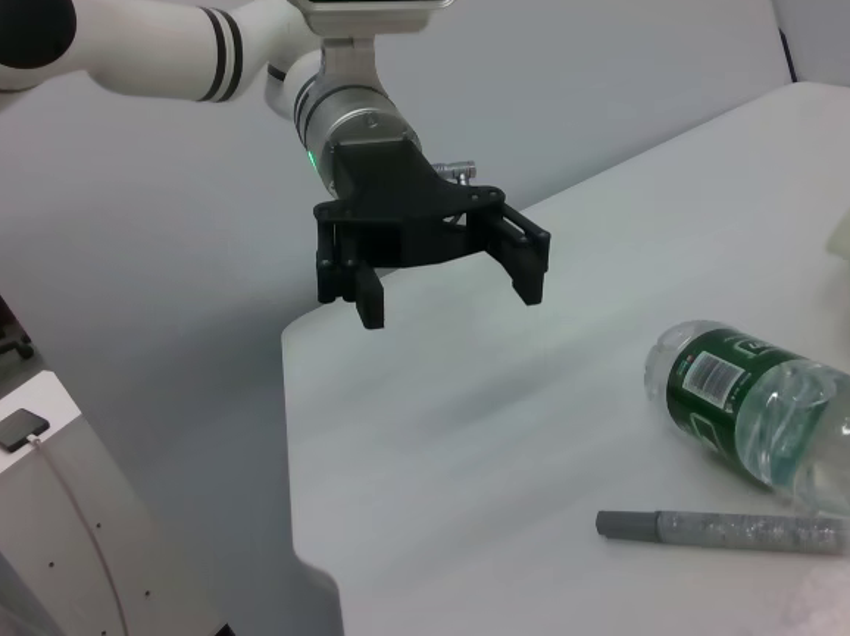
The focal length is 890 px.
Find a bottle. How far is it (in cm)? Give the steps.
Location: (800, 426)
Edges: (769, 485), (838, 372)
Span in the image = sqrt((838 - 769)^2 + (485 - 372)^2) = 132 px
Actual span: about 5.8 cm
Depth = focal length * actual span / span in the image = 890 * 5.8 / 132 = 39.1 cm
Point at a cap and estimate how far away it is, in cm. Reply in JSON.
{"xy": [615, 525], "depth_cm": 43.1}
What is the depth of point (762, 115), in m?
0.887
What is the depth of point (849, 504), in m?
0.363
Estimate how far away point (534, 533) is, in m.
0.460
